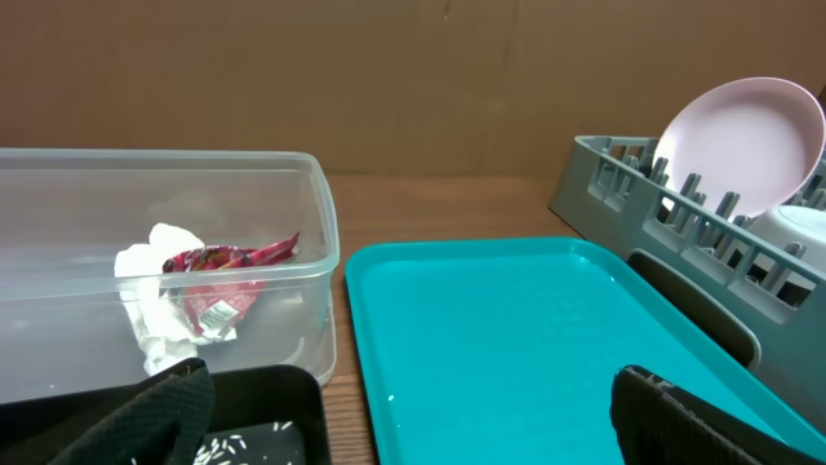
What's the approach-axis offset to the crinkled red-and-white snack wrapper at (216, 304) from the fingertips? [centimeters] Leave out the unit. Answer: 12.1
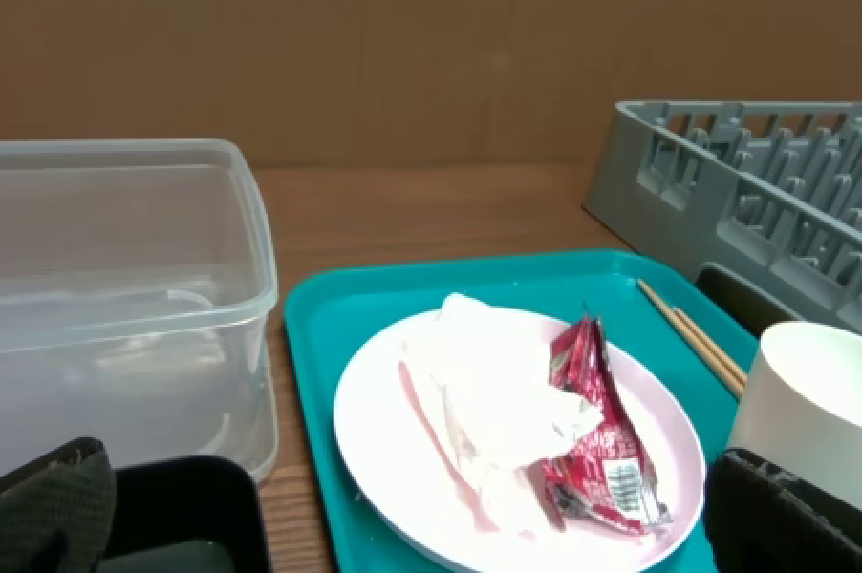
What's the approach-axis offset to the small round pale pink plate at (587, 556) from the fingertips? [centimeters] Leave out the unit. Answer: 11.1
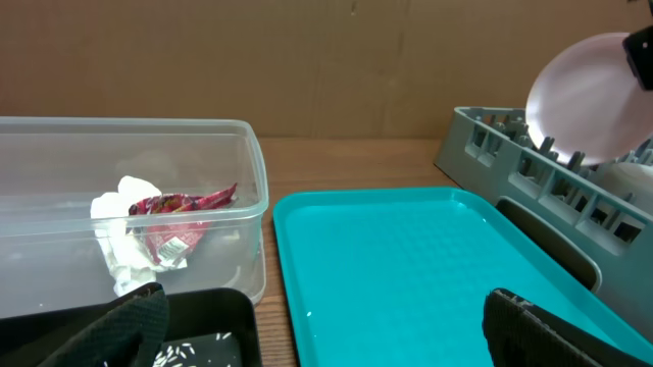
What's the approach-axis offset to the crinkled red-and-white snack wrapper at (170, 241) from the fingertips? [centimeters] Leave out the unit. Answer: 12.1
